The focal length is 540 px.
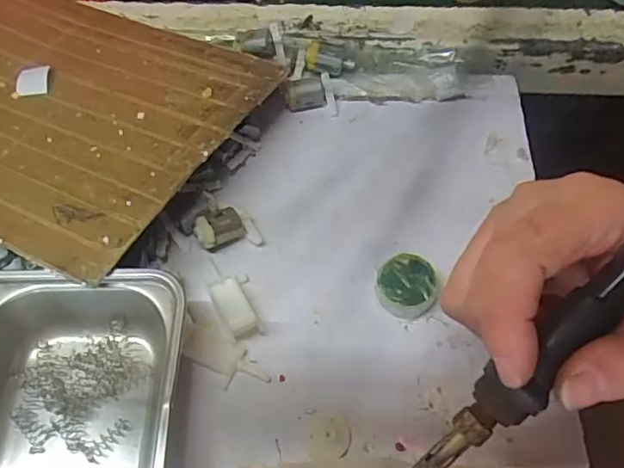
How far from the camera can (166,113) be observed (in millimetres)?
335

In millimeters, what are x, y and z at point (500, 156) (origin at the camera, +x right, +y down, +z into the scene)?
(125, -52, 366)

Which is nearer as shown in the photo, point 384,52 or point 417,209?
point 417,209

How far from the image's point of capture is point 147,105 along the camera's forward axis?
0.338 m

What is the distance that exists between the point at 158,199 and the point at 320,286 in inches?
4.17

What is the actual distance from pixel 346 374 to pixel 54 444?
0.153m

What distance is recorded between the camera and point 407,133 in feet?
1.242

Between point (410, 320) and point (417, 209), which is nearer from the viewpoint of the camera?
point (410, 320)

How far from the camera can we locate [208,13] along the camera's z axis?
420 millimetres

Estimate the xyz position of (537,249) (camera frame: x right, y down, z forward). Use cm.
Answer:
(7.3, 0.5, 18.0)

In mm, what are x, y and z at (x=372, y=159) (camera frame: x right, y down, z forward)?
(41, -50, 367)

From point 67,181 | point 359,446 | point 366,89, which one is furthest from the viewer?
point 366,89

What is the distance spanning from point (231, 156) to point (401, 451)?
205 mm

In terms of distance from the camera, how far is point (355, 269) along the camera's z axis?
1.063ft

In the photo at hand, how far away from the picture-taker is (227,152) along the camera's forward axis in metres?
0.353

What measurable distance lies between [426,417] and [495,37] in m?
0.282

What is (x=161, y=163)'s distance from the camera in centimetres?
30.6

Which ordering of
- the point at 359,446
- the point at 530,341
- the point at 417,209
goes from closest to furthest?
the point at 530,341, the point at 359,446, the point at 417,209

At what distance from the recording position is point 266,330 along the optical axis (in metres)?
0.301

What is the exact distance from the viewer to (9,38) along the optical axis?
1.260ft

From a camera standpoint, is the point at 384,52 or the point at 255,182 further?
the point at 384,52

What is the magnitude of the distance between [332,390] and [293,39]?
0.258m

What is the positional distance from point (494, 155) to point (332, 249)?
0.426 ft
